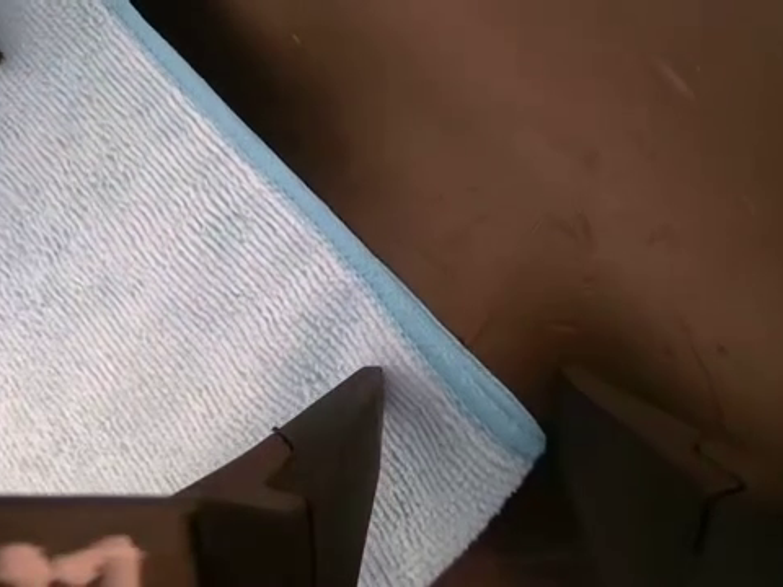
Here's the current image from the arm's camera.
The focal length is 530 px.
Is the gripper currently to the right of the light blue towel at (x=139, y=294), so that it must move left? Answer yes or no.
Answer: yes
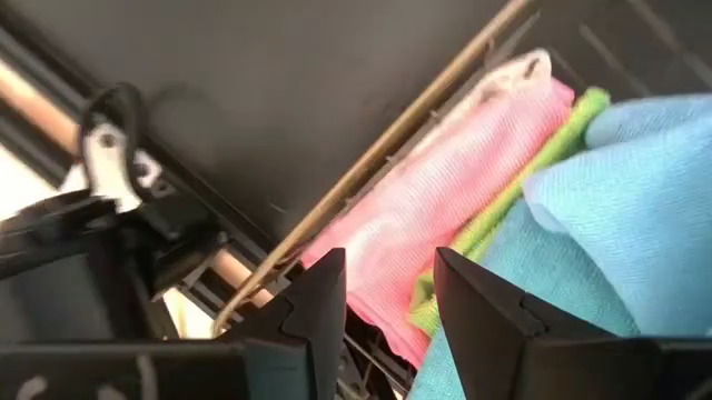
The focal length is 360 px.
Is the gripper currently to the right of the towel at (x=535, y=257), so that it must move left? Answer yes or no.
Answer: no
